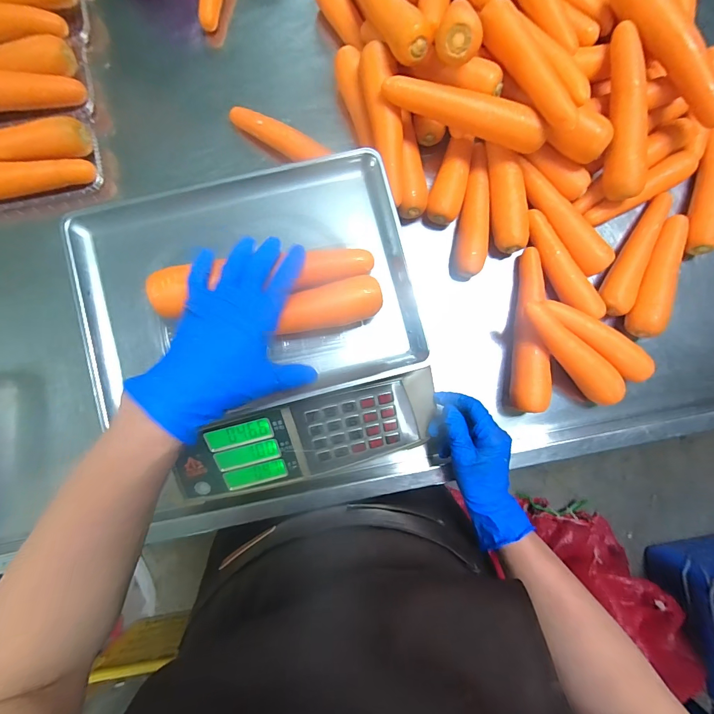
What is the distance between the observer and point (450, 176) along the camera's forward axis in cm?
48.5

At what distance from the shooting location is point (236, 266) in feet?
1.02

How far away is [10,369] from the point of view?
49.7cm

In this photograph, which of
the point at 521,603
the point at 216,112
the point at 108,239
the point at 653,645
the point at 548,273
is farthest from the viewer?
the point at 653,645

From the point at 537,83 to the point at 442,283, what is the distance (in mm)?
272

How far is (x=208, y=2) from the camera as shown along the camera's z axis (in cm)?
52.7

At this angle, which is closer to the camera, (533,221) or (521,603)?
(521,603)

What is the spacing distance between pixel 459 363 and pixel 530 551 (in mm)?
297

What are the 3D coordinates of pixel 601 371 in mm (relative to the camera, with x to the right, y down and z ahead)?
(302, 18, 441)

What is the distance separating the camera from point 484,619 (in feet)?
0.70

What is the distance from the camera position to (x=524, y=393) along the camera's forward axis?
17.81 inches

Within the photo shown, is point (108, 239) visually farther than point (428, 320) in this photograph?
No

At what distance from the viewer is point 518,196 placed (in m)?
0.48

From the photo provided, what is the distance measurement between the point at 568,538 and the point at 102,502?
1361 mm

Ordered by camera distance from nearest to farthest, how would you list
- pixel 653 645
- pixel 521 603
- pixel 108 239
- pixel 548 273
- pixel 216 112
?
pixel 521 603 < pixel 108 239 < pixel 548 273 < pixel 216 112 < pixel 653 645

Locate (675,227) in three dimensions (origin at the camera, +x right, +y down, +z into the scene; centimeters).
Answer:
(44.3, -18.0, 49.8)

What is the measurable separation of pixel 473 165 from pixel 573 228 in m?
0.16

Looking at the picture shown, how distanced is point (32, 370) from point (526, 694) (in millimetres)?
637

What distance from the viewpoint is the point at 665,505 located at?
1333mm

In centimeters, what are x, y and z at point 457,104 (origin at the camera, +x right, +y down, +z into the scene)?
(12.0, -30.1, 42.6)

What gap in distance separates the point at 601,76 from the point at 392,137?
0.32 meters

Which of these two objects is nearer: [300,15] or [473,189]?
[473,189]

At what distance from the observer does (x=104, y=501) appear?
0.23 meters
